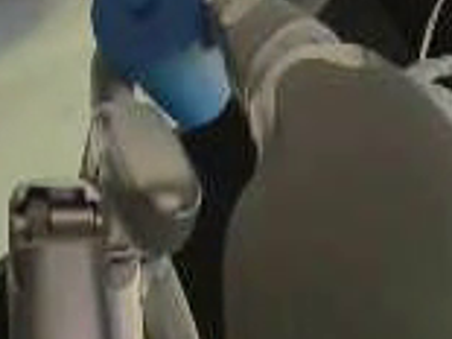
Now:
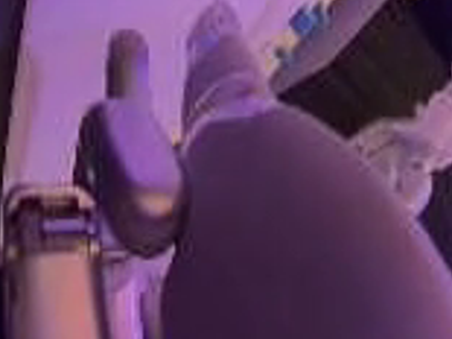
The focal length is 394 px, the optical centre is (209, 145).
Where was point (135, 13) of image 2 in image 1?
out of view
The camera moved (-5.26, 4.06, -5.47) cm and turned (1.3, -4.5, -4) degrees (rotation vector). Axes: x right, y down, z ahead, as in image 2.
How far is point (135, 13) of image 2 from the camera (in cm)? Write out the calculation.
In image 1: out of view, so can't triangulate
Depth ~ 19.6 cm
